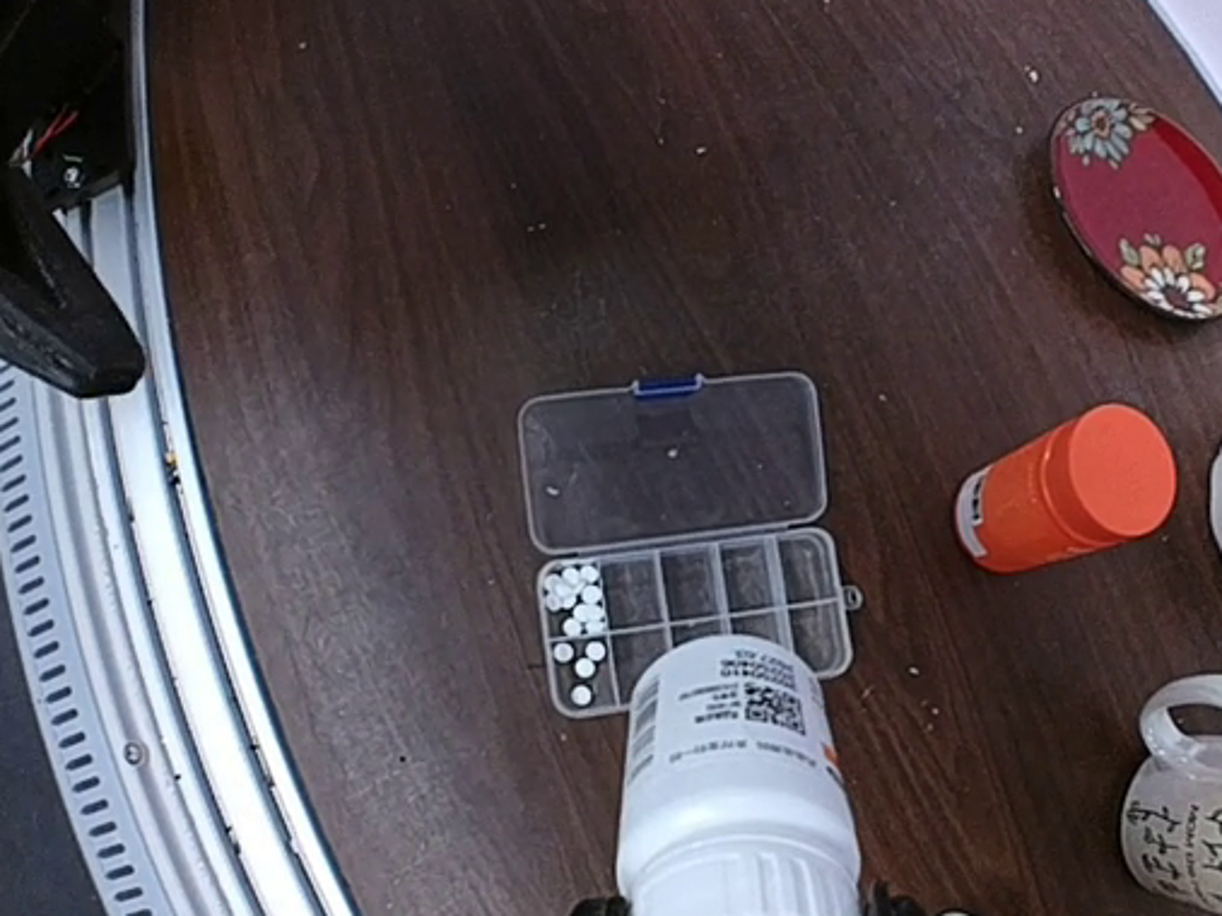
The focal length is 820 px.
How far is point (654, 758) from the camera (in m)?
0.105
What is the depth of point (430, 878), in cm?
30.8
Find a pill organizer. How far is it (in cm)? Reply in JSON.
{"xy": [671, 490], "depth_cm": 36.0}
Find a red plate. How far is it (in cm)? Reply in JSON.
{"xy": [1148, 203], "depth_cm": 44.3}
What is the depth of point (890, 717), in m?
0.357
